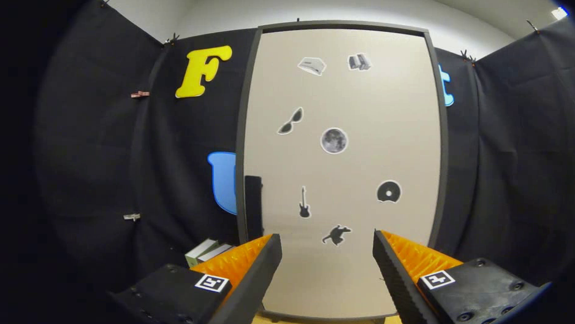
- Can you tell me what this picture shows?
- A gripper with two orange fingers faces a pale board dotted with small grey and black cutout pictures, with black curtains and big colourful letters on either side.
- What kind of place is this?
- It's an indoor space hung with black curtains, with a pale, dark-framed panel standing in the middle.
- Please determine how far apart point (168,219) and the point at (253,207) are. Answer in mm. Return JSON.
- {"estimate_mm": 696}
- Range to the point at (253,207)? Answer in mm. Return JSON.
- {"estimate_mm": 353}
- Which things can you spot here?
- I can see a yellow letter F, blue letter shapes, clips, black cloth, a gripper with orange fingers, and a framed panel with pictures of sunglasses, a moon, a guitar and other items.
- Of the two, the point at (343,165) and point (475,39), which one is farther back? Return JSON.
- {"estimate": "point (475,39)"}
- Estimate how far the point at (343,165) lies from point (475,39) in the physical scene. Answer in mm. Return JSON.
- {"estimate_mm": 1415}
